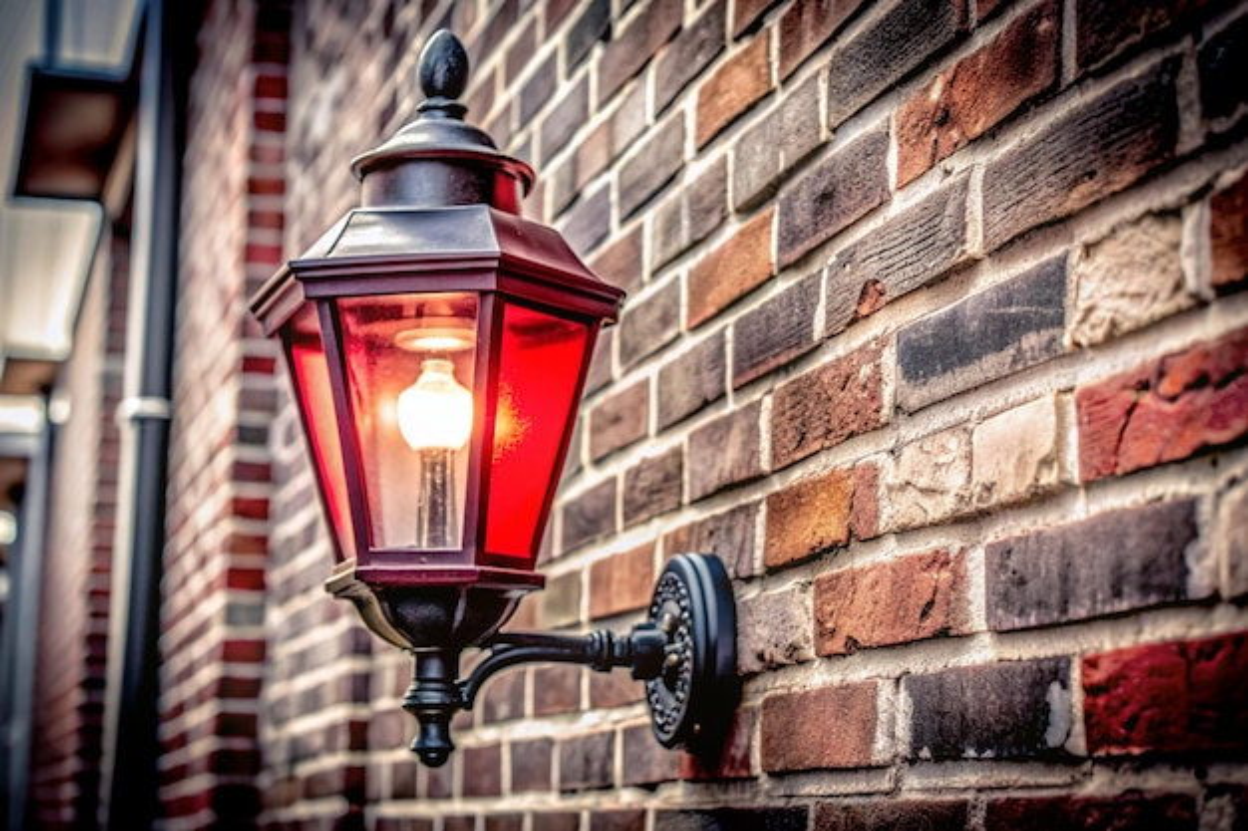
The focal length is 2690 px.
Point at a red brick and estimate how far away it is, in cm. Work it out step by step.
Location: (892, 602)
Endpoints: (816, 620), (965, 584)
Size in the image = √((965 − 816)² + (620 − 584)²) = 153 px
Actual size ≈ 9.1 cm
Distance = focal length × actual size ÷ size in the image = 2690 × 9.1 ÷ 153 = 160.0 cm
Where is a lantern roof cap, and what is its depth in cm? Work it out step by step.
Location: (441, 122)
Endpoints: (435, 32), (445, 162)
Size in the image = √((445 − 435)² + (162 − 32)²) = 130 px
Actual size ≈ 8.8 cm
Distance = focal length × actual size ÷ size in the image = 2690 × 8.8 ÷ 130 = 182.1 cm
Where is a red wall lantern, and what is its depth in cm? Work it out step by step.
Location: (461, 415)
Endpoints: (431, 38), (670, 744)
Size in the image = √((670 − 431)² + (744 − 38)²) = 745 px
Actual size ≈ 47.9 cm
Distance = focal length × actual size ÷ size in the image = 2690 × 47.9 ÷ 745 = 173.0 cm
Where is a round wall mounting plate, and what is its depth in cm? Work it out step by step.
Location: (694, 654)
Endpoints: (692, 752), (696, 554)
Size in the image = √((696 − 692)² + (752 − 554)²) = 198 px
Actual size ≈ 13.3 cm
Distance = focal length × actual size ÷ size in the image = 2690 × 13.3 ÷ 198 = 180.7 cm
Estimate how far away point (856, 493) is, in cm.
164.6
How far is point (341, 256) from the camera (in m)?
1.680
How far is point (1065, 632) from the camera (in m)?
1.429
